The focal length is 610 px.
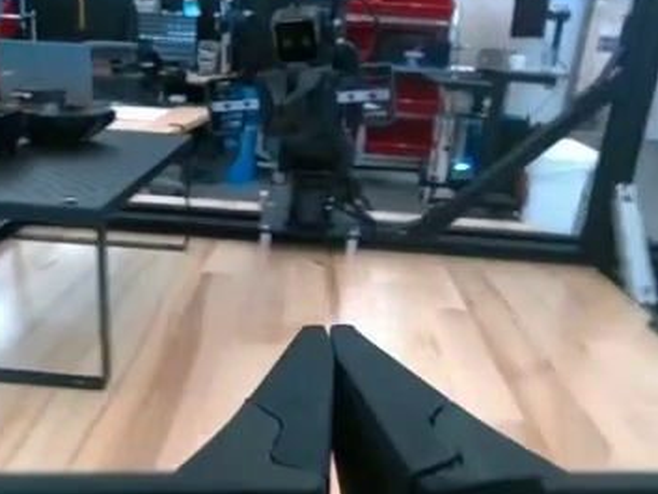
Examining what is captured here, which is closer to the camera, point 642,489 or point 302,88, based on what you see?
point 642,489

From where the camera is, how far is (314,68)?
0.587 meters

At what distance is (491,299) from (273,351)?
0.270 m

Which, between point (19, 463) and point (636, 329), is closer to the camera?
point (19, 463)

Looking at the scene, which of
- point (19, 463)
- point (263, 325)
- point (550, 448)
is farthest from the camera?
point (263, 325)

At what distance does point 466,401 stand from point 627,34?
0.504 m

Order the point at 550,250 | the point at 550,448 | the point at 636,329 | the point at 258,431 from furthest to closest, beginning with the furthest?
the point at 550,250 → the point at 636,329 → the point at 550,448 → the point at 258,431

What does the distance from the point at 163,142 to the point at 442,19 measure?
3147mm

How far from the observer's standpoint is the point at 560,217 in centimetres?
86.2

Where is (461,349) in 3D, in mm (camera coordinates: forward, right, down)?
(536, 114, 89)

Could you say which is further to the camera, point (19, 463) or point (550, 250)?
point (550, 250)

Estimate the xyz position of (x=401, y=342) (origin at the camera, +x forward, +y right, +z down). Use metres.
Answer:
(0.540, 0.063, 0.084)

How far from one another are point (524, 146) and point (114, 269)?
0.492 metres

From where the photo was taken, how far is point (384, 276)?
68.6cm

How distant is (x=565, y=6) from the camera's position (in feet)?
11.615

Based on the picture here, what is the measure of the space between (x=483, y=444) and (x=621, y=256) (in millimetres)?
742

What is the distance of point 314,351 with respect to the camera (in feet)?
0.306

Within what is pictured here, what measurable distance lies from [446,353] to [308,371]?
1.518 ft

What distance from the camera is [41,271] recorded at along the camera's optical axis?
61.0 cm

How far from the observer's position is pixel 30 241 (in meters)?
0.685

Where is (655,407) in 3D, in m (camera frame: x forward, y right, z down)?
(0.480, 0.248, 0.123)

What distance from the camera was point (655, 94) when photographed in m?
0.729

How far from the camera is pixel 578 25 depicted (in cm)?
357.3
